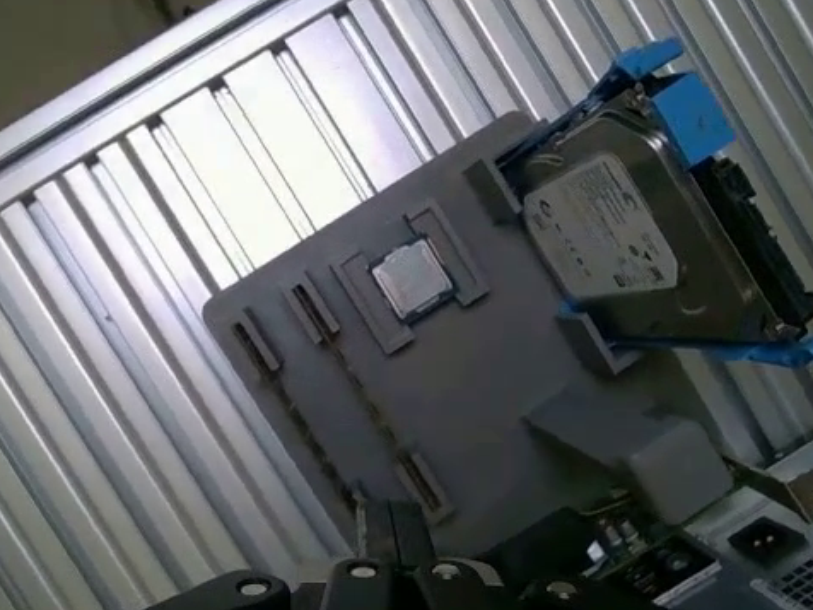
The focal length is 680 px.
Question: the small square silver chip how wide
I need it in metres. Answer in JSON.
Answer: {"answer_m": 0.033}

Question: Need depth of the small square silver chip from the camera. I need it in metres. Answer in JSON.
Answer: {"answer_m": 0.350}

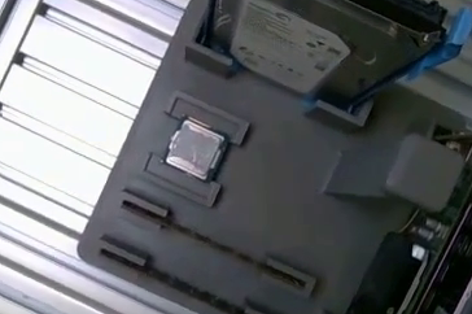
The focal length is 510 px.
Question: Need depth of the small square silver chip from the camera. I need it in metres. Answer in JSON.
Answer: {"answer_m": 0.350}

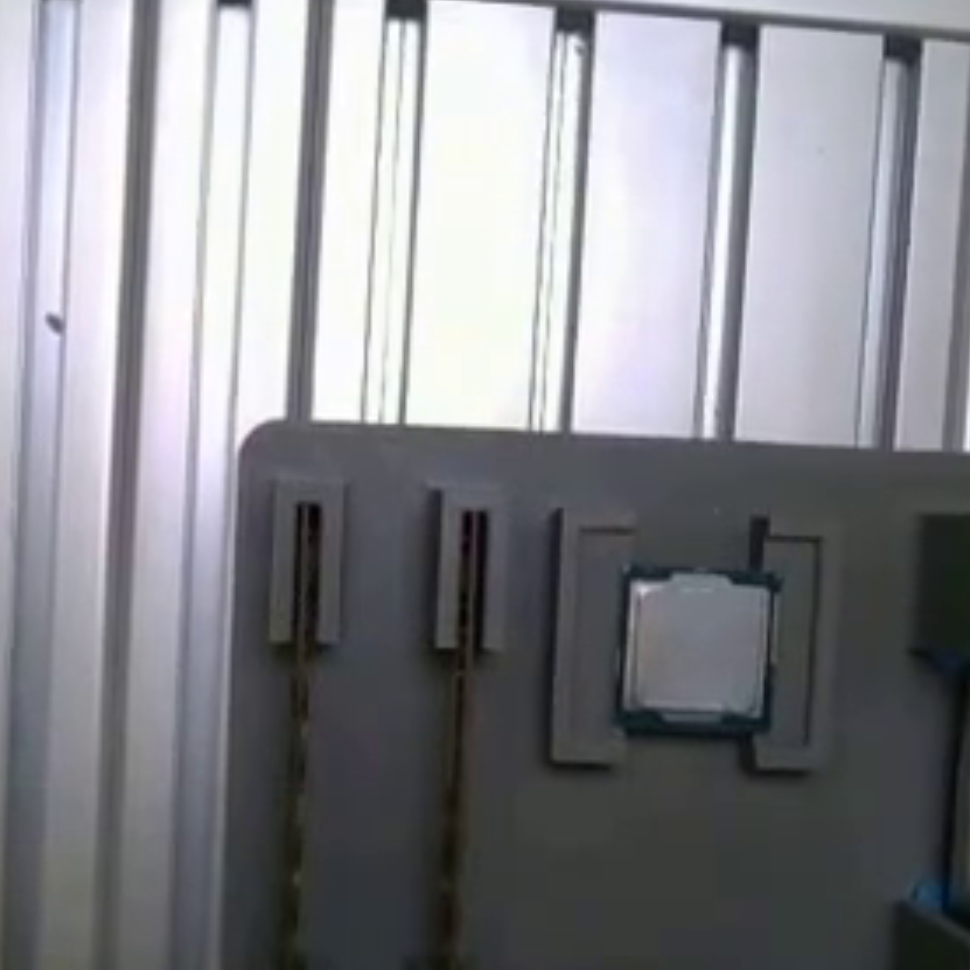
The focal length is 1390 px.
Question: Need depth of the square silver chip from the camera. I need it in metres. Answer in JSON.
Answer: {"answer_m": 0.310}

